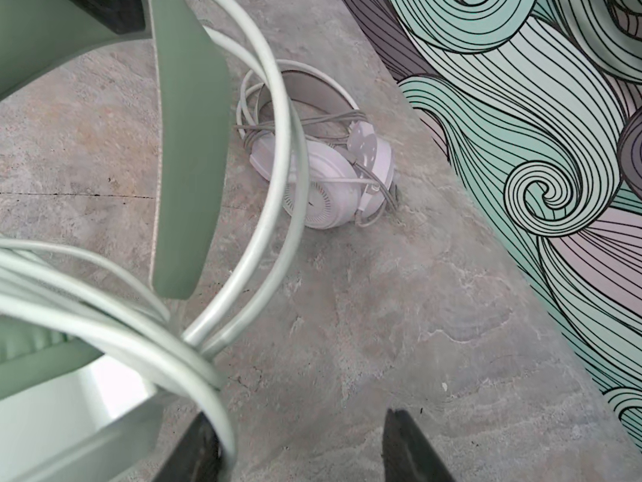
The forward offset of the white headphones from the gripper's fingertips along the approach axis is 31 cm.
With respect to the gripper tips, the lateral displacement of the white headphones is 4 cm right.
